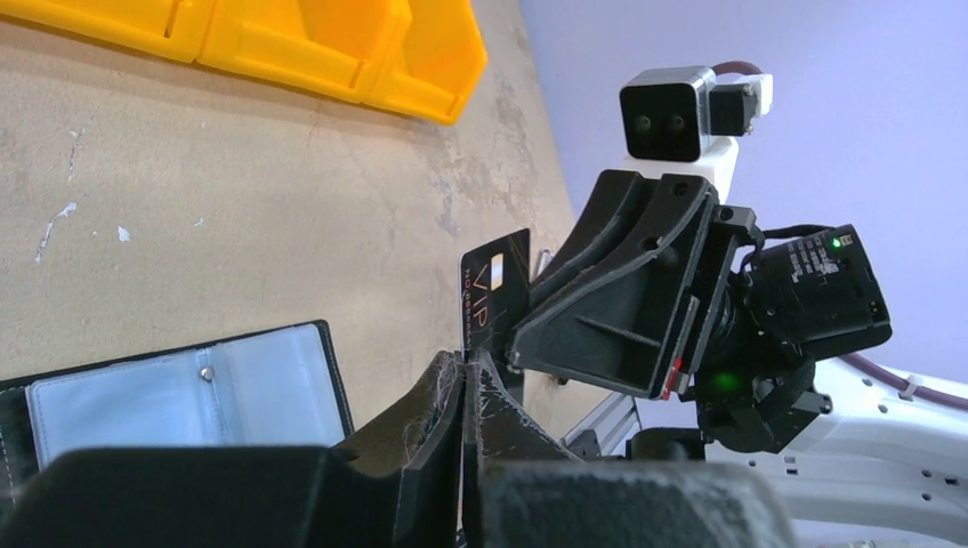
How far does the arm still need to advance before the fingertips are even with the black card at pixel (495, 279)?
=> 29 mm.
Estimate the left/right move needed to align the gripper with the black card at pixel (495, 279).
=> 9 mm to the right.
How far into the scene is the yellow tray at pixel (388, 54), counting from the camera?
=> 332 mm.
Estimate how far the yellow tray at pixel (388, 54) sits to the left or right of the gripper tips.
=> 62 mm to the left.
